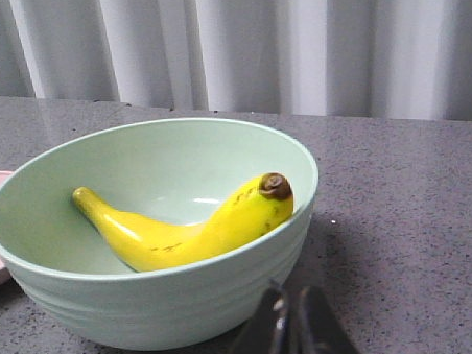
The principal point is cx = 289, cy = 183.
Q: Output the position of the banana relative to the camera: x, y, z in m, axes x forward, y left, z up.
A: 0.341, 0.093, -0.040
